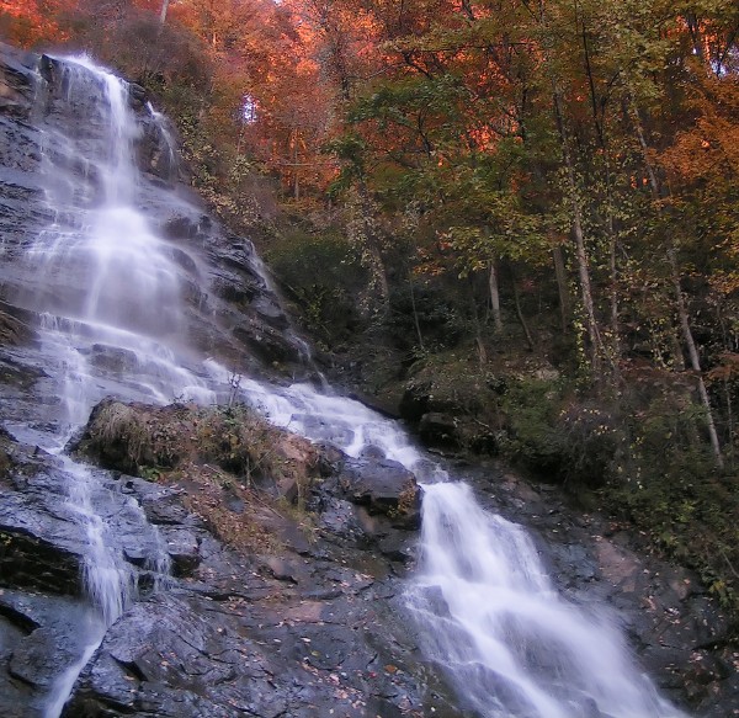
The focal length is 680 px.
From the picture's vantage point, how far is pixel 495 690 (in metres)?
7.01

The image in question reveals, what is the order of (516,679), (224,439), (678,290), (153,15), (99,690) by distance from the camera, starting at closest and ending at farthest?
(99,690) → (516,679) → (224,439) → (678,290) → (153,15)

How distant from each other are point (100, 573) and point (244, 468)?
298cm

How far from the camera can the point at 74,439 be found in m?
8.85

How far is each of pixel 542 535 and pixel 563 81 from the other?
8283 millimetres

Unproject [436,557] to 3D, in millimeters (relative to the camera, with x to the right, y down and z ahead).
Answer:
(898, 2652, 9148)

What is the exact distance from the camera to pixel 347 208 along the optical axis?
1805cm

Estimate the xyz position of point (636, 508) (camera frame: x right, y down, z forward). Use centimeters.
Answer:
(408, 228, 1046)

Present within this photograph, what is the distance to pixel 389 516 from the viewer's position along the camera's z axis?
944 centimetres

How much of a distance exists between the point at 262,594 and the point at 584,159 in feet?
36.2

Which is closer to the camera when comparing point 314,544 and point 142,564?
point 142,564

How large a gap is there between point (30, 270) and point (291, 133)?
14960mm

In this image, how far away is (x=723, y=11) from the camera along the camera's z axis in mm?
11211

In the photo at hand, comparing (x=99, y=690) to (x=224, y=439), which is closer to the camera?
(x=99, y=690)

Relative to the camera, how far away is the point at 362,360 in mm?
16672

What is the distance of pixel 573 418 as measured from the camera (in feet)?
36.8

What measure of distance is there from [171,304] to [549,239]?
8.10m

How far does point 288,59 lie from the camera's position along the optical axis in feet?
94.5

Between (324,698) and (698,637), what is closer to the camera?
(324,698)

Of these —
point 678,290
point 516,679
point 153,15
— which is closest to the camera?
point 516,679

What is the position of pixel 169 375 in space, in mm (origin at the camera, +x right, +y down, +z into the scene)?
(-3639, 291, 12438)

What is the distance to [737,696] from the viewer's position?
304 inches

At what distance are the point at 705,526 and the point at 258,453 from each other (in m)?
6.45
